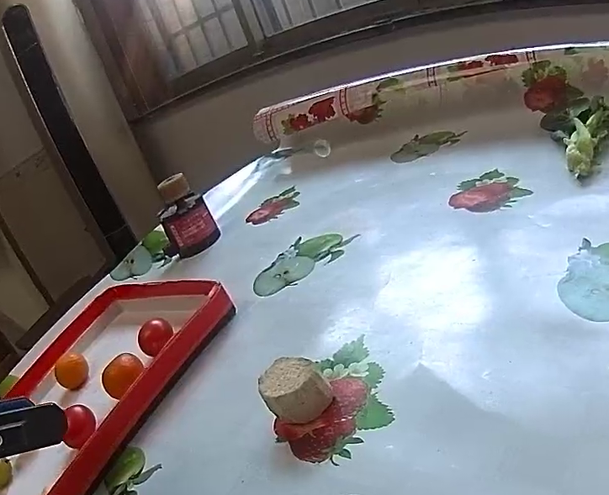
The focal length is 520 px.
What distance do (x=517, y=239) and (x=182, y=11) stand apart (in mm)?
2241

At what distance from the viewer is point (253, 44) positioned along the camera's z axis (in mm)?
1884

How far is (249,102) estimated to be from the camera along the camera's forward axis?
1.93 meters

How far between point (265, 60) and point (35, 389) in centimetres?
154.1

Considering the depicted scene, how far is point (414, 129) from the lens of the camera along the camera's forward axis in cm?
69.5

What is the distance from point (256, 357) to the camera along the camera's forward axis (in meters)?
0.36

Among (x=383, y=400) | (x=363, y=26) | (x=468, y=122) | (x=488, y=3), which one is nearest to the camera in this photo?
(x=383, y=400)

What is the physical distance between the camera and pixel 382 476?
0.23 m

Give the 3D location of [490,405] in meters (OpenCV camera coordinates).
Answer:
(0.092, 0.078, 0.236)

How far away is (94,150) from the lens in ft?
6.59

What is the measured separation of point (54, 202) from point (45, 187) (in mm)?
87

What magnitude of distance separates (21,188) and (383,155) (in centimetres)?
203.5

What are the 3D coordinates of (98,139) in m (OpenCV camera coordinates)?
(-0.865, -0.486, 2.022)

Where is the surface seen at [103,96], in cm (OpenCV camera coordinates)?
(-87.2, -67.8, 204.5)

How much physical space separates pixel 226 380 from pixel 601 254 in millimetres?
271

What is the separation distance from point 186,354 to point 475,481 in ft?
0.81

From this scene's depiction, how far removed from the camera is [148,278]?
0.61 metres

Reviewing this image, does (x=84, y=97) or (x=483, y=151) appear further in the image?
(x=84, y=97)

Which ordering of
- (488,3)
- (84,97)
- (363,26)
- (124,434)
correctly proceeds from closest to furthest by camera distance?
(124,434) → (488,3) → (363,26) → (84,97)

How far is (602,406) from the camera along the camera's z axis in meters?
0.20

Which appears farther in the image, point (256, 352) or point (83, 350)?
point (83, 350)

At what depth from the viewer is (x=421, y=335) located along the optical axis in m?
0.31

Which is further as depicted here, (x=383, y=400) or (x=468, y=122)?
(x=468, y=122)
